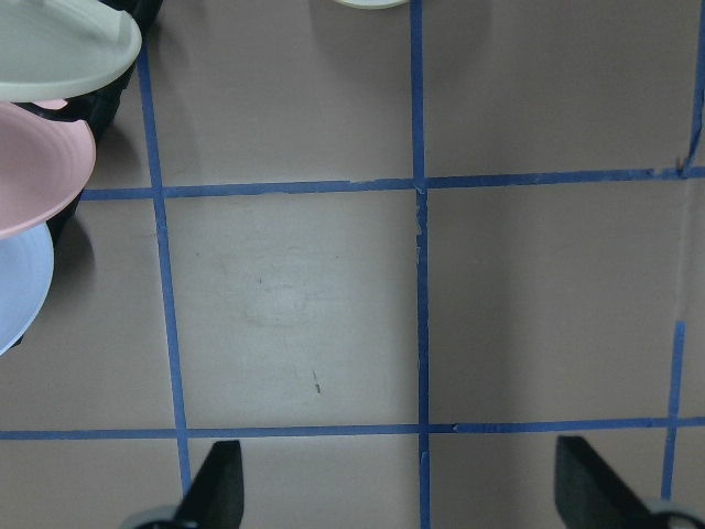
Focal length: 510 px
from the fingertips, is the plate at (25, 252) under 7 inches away No
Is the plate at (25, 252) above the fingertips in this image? Yes
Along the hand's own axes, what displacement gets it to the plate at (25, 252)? Left: 12.1 inches, up: 1.4 inches and forward: 11.6 inches
